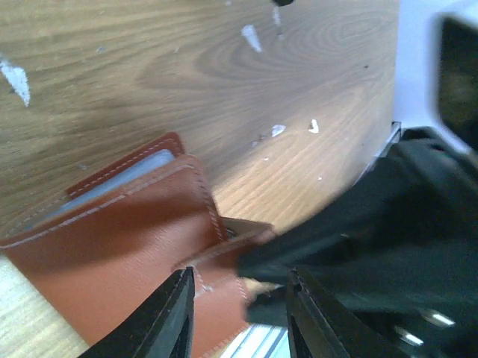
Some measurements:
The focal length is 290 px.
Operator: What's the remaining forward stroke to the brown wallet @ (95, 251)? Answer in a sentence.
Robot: Projected onto the approach axis, the distance from the fingertips to the brown wallet @ (95, 251) comes to 11 millimetres.
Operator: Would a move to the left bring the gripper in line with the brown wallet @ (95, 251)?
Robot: yep
